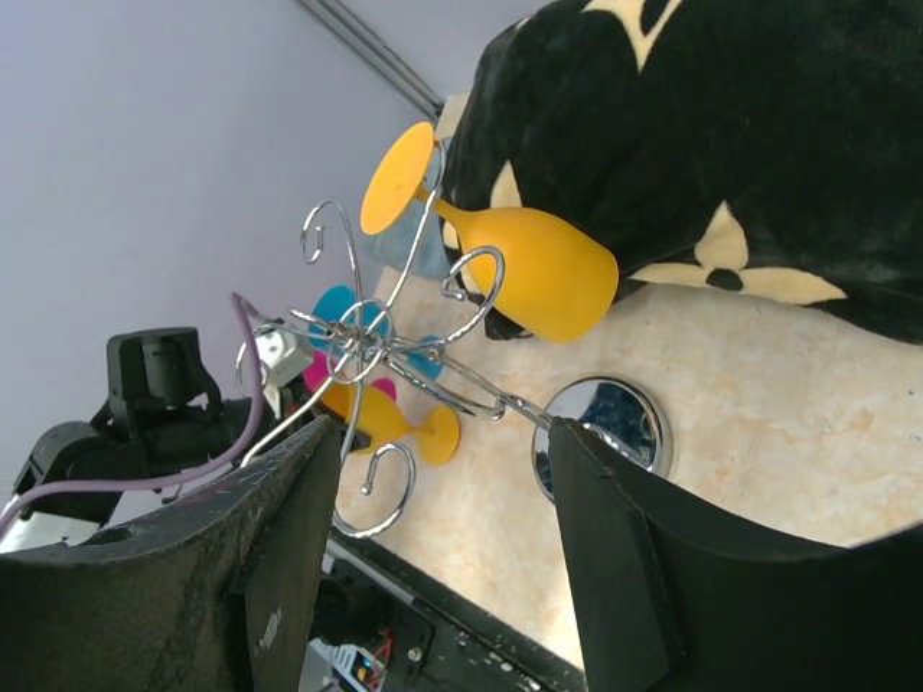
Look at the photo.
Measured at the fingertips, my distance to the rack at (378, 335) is 0.207 meters.
